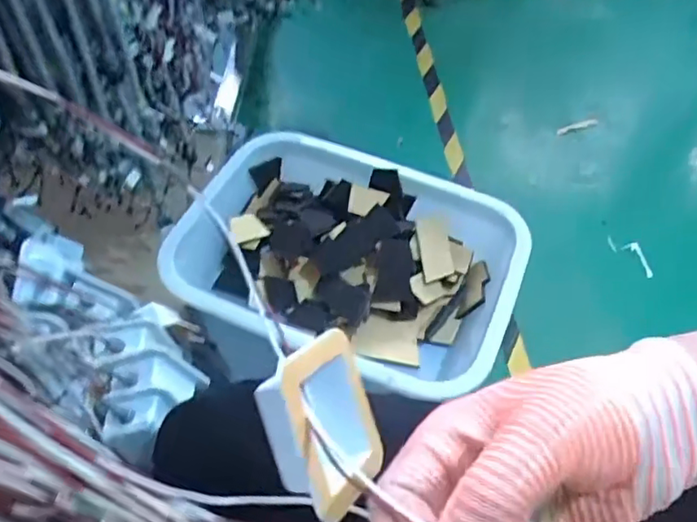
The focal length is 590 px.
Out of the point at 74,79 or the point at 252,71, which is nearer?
the point at 74,79

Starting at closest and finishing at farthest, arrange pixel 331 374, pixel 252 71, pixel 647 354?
1. pixel 647 354
2. pixel 331 374
3. pixel 252 71

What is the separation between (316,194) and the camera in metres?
0.676

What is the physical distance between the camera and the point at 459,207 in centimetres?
62.4

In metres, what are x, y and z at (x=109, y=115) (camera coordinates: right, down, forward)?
(-0.267, -0.163, 0.665)

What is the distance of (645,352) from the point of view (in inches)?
9.57

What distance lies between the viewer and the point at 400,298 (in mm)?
600

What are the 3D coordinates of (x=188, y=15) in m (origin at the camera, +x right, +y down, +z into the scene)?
(-0.194, -0.297, 0.720)

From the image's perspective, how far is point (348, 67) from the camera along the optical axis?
1.402 m

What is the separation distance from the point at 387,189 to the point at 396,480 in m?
0.451

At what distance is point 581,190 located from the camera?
160.8cm

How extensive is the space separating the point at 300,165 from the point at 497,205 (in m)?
0.216

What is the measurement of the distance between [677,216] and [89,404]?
1.697m

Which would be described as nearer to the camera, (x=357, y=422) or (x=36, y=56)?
(x=357, y=422)

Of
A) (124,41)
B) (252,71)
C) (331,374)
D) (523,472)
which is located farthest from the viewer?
(252,71)

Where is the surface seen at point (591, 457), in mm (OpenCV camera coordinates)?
(80, 65, 196)

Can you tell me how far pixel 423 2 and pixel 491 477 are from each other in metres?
1.623

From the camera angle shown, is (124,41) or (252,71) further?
(252,71)

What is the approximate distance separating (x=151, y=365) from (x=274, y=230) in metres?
0.221

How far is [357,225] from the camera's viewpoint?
618mm

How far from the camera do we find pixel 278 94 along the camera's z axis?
1.358 m

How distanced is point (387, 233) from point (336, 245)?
5.4 centimetres

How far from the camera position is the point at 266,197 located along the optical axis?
0.648 m
